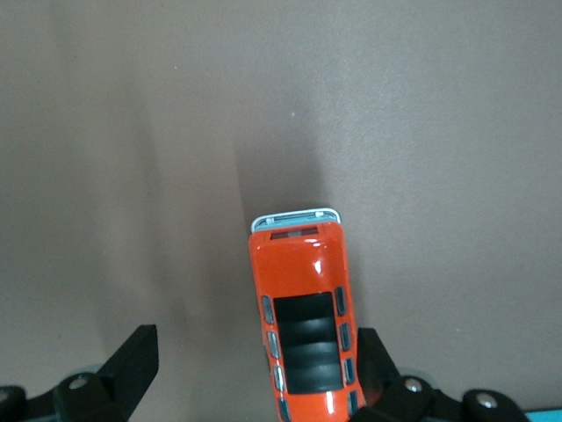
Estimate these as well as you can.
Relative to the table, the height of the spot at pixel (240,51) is 0.000 metres.
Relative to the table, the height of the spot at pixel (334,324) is 0.054 metres.
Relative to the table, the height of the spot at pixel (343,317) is 0.052 metres.
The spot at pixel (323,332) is 0.055 metres above the table.
